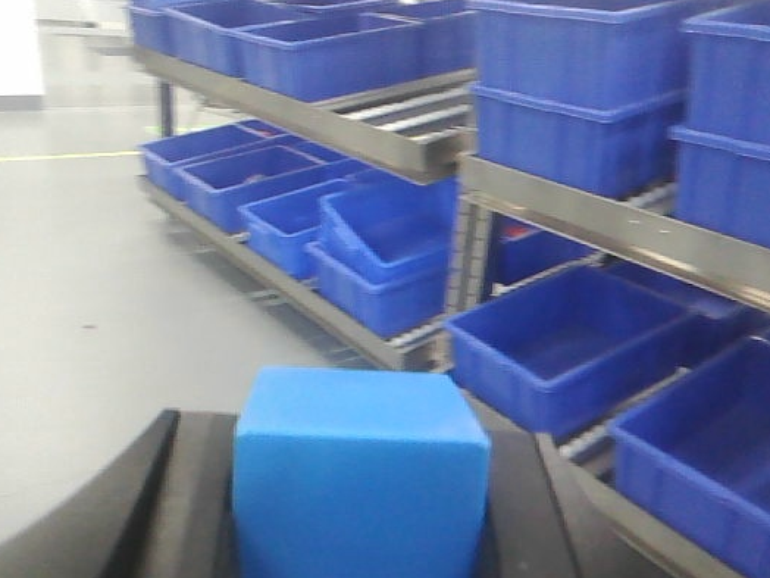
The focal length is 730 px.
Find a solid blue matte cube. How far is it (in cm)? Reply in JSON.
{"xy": [362, 466], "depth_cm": 9.2}
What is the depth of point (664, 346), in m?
1.60
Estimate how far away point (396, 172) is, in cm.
171.9
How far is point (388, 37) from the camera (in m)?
2.04
